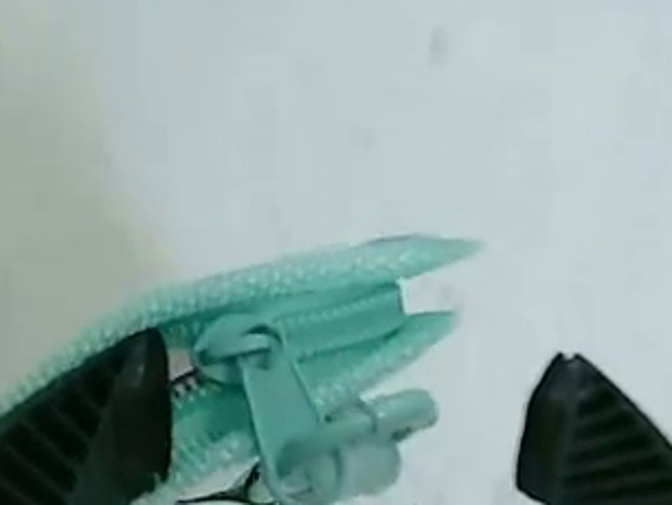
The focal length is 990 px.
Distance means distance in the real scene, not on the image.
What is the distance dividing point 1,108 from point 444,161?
5.71 inches

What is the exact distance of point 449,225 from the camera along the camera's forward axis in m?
0.325

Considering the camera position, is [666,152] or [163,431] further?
[666,152]

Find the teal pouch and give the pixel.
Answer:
(264, 299)

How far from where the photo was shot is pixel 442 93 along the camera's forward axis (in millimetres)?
329

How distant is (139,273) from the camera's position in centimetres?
31.1

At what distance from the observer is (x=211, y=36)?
321mm

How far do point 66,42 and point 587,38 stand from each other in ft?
0.563

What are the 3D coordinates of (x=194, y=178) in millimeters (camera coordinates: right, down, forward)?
(-46, -24, 316)

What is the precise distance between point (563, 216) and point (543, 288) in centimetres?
2.5

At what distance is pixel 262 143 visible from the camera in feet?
1.049

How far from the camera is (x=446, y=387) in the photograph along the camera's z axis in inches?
12.67

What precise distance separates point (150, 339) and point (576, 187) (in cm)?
22.7

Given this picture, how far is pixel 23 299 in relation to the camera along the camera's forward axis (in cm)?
30.5

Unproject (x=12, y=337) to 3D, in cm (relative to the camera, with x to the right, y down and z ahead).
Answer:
(-10.2, 2.7, 30.3)

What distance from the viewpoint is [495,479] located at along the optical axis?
0.322 meters
